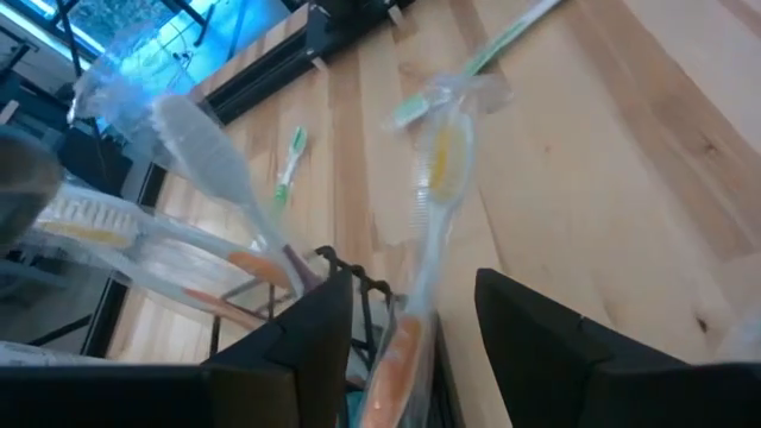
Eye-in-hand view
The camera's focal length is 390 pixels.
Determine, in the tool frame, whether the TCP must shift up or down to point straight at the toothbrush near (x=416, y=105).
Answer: up
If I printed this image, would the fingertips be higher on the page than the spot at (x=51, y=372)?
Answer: yes
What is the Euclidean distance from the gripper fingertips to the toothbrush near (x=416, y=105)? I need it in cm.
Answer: approx. 25.5 centimeters
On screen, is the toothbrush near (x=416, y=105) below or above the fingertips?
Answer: above
